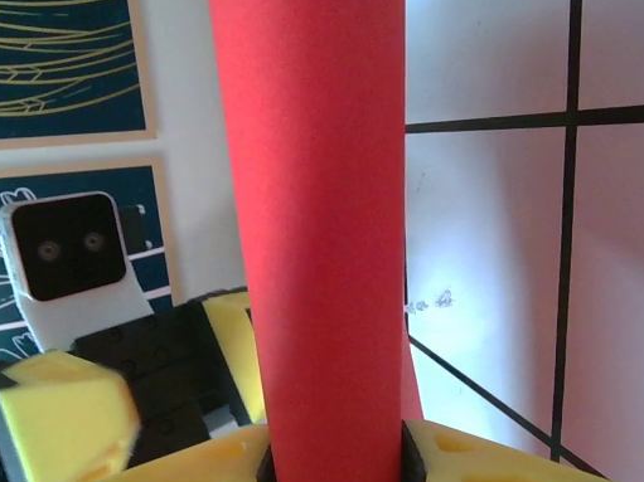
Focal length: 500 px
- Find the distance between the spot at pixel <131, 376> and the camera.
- 20.5 cm
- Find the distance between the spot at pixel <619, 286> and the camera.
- 12.4 cm
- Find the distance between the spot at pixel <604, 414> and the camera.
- 13.3 cm
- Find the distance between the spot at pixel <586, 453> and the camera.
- 14.1 cm
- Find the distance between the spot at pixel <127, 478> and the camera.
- 6.8 cm
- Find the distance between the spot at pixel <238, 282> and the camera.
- 66.2 cm
